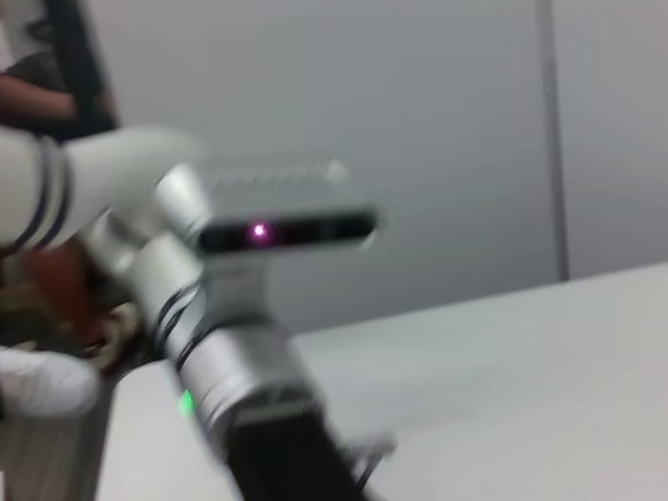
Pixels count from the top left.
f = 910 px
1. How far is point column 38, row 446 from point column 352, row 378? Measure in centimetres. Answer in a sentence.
Point column 38, row 446 and point column 352, row 378 sit about 148.2 centimeters from each other.
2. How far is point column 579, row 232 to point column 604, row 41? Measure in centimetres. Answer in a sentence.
The Euclidean distance from point column 579, row 232 to point column 604, row 41 measures 18.6 centimeters.
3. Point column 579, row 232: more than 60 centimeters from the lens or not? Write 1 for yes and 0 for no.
1
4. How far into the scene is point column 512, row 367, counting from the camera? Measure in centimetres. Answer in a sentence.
Along the camera's viewing axis, point column 512, row 367 is 68.3 centimeters out.
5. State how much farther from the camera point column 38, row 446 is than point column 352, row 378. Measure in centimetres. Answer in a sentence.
Along the optical axis, point column 38, row 446 is offset behind point column 352, row 378 by 128.4 centimeters.
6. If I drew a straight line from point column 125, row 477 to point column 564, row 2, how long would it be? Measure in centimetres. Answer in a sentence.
A string stretched from point column 125, row 477 to point column 564, row 2 would measure 52.4 centimeters.
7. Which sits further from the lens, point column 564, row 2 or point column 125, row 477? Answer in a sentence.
Out of point column 125, row 477 and point column 564, row 2, the one further from the camera is point column 564, row 2.
